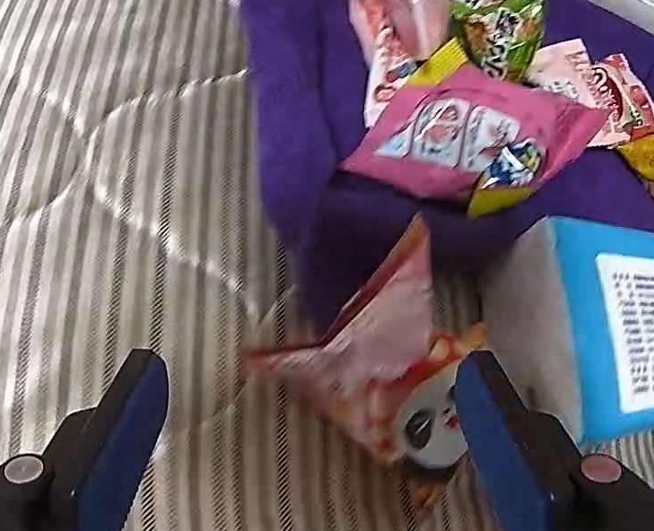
### Give the depth of point (440,154) relative to the camera.
Options: 22 cm | 44 cm
22 cm

### the camera and point (73,156) less than 10 cm apart?
Options: No | Yes
No

### What is the distance between the camera and point (175,213)?
Options: 13 cm | 21 cm | 36 cm | 8 cm
21 cm

### How far from the camera would you say point (358,335) is?
Options: 10 cm | 30 cm | 17 cm
17 cm

### Quick one: point (111,56) or point (476,428), which is farther out from the camera?
Options: point (111,56) | point (476,428)
point (111,56)

### How far is point (222,506) from me, looking through this camera?
Options: 25 cm | 18 cm | 35 cm
18 cm

### How far is point (222,506) from point (476,428)?
Options: 6 cm | 11 cm | 20 cm | 34 cm
11 cm

